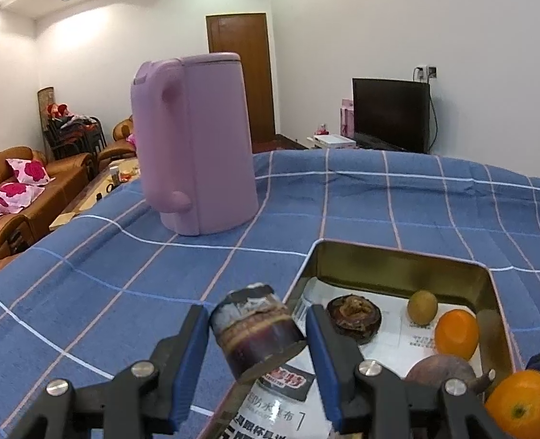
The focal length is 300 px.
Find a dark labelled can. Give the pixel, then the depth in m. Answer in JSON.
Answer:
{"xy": [258, 335], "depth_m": 0.102}

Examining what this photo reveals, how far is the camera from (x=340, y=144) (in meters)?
2.096

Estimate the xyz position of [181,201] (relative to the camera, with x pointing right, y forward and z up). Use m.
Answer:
(-0.099, 0.317, 0.021)

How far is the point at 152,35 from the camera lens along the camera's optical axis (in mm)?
3325

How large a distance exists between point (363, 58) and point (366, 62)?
50 mm

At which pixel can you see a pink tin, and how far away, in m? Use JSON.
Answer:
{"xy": [398, 262], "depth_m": 0.221}

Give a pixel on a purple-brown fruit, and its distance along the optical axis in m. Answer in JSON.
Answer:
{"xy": [440, 371], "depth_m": 0.118}

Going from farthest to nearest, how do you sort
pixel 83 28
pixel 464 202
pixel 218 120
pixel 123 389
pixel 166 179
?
pixel 83 28 > pixel 464 202 > pixel 218 120 > pixel 166 179 > pixel 123 389

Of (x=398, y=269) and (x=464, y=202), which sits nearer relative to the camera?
(x=398, y=269)

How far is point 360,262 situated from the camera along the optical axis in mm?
236

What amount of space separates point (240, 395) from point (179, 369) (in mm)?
78

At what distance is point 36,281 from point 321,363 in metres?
0.299

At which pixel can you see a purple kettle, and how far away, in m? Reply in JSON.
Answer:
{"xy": [194, 144], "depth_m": 0.313}

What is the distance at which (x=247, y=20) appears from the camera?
364.7 cm

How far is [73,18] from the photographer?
9.150ft

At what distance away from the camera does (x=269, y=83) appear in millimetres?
4154

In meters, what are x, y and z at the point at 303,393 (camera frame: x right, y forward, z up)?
(0.022, 0.158, -0.106)

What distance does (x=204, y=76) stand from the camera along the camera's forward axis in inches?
11.36

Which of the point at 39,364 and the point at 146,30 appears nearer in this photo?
the point at 39,364

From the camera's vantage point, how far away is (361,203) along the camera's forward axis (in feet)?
1.286

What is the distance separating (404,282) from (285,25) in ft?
13.460
